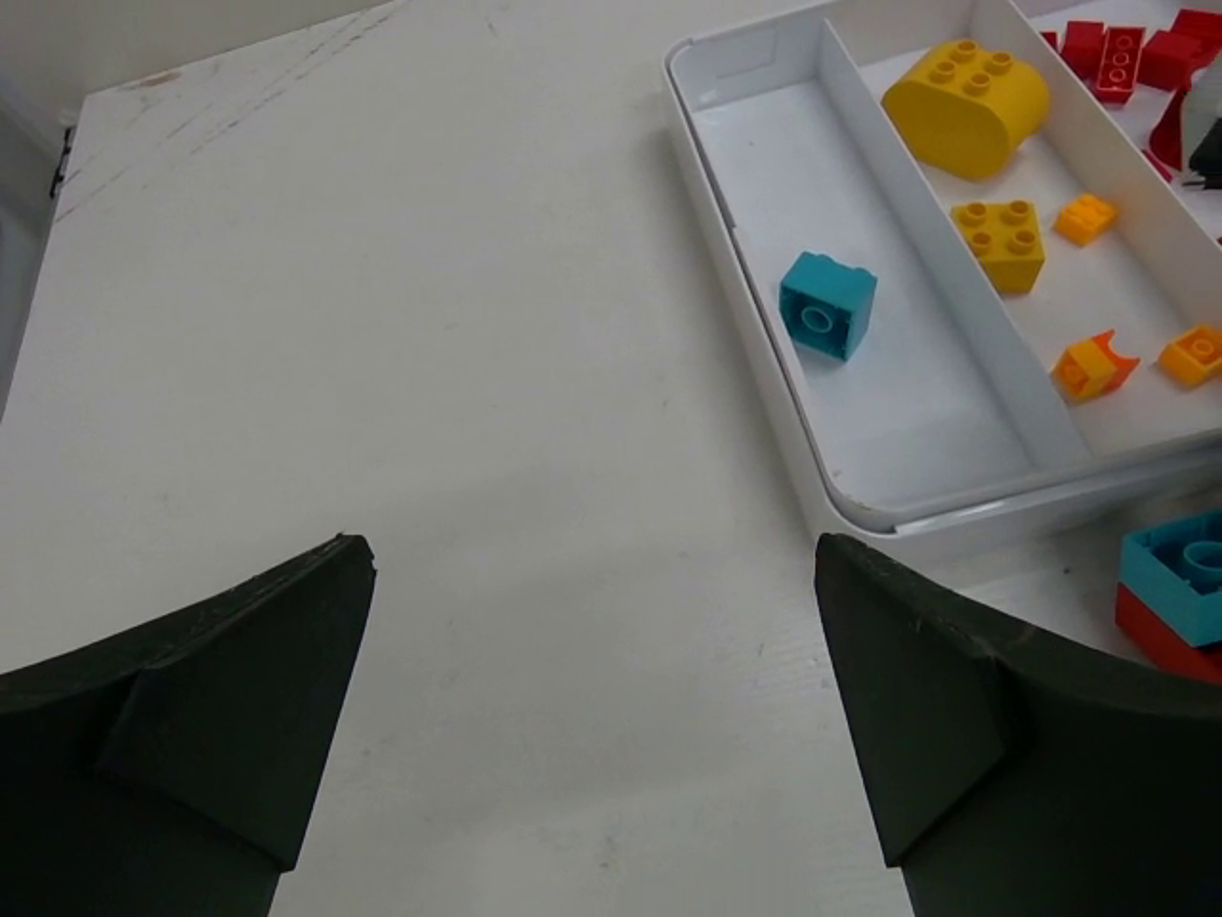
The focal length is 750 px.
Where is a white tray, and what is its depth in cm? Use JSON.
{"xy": [940, 438], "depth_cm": 27.9}
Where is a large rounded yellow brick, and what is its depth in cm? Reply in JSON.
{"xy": [969, 104], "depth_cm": 31.1}
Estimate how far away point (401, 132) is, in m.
0.429
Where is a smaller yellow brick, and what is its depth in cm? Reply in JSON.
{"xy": [1083, 218], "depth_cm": 30.6}
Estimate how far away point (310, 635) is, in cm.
12.3
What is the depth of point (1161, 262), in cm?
29.1
